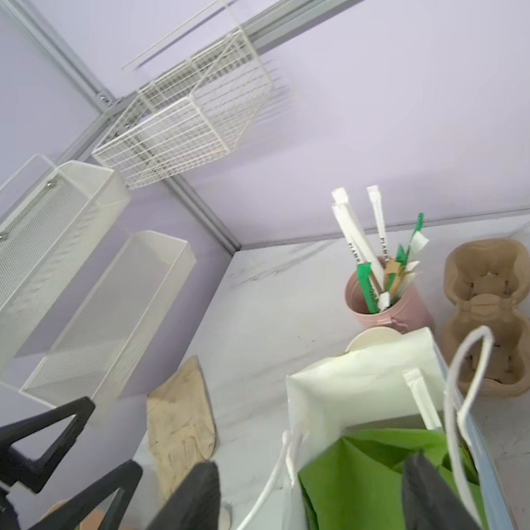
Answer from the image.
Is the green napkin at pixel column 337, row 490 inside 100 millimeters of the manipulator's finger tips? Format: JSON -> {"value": false}
